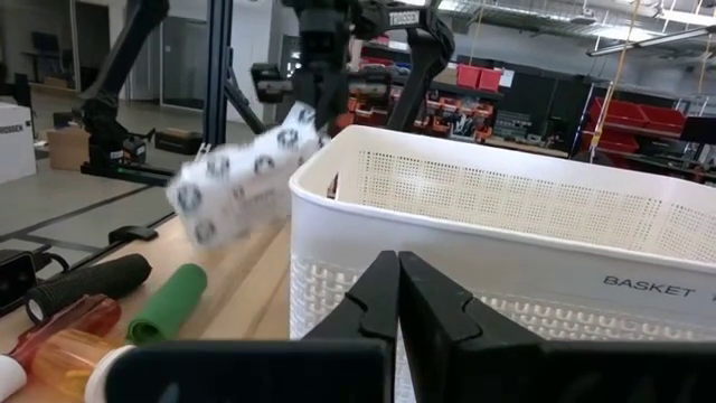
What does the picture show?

A robot workspace with a white basket on a wooden table, a black arm holding a white patterned packet, and several items lying to the left, including a green roll.

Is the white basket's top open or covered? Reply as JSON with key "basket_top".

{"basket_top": "open"}

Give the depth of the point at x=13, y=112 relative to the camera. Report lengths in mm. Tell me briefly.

That's 2675 mm.

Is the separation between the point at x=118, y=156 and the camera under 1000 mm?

yep

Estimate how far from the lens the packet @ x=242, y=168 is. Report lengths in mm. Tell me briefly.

The depth is 389 mm.

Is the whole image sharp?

No, the white patterned packet held by the other arm is blurred, while the basket is fairly clear.

